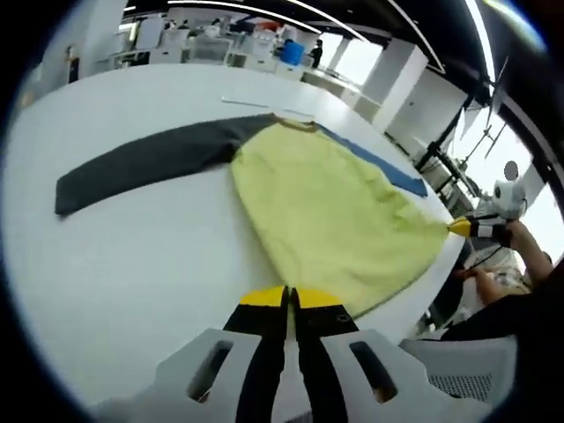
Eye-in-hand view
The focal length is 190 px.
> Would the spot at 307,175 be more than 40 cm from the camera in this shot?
no
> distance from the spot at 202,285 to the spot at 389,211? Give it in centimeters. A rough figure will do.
about 31 cm
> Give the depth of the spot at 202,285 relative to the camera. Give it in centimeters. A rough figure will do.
about 14 cm
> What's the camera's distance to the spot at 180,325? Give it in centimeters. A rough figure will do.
about 11 cm
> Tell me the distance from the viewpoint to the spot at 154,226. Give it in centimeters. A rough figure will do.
about 15 cm
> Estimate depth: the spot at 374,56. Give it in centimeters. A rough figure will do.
about 348 cm
